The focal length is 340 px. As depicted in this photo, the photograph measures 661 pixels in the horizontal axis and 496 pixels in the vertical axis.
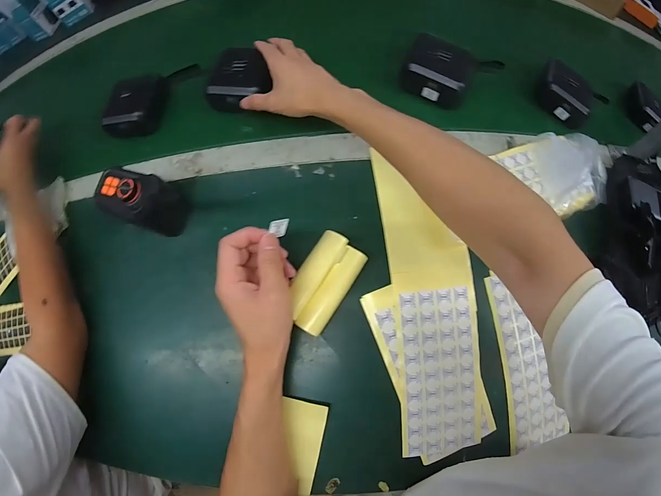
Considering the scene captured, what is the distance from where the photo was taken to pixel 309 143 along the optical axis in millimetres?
407

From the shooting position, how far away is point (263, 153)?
40.4 centimetres

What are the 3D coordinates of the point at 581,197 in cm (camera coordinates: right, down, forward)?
(33.3, -7.1, 35.0)

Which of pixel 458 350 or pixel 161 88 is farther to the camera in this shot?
pixel 161 88

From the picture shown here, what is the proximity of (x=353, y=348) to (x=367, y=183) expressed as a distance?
0.188 meters

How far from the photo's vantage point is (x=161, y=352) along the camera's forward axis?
1.137ft

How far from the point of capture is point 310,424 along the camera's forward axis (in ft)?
1.057

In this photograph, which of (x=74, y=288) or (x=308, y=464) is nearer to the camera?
(x=308, y=464)

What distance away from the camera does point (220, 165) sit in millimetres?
402

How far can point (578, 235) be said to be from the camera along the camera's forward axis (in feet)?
1.434

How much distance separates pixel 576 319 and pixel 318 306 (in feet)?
0.774

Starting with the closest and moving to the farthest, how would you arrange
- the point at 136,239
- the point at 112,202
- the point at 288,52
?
the point at 112,202, the point at 288,52, the point at 136,239

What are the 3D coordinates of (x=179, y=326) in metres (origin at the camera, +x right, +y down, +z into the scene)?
(-0.176, 0.091, 0.357)

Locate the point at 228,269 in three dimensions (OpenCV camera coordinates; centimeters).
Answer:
(-8.8, 1.8, 28.1)

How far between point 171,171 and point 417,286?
0.338 meters

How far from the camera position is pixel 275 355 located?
284 millimetres

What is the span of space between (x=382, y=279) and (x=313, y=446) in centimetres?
20.0

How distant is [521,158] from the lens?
0.364 meters

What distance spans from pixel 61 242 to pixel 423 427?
548 mm

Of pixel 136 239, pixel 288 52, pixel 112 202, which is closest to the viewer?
pixel 112 202

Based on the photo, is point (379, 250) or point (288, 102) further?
point (379, 250)

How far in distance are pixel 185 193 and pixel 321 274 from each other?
21.2cm

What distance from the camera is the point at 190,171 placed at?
0.403 m
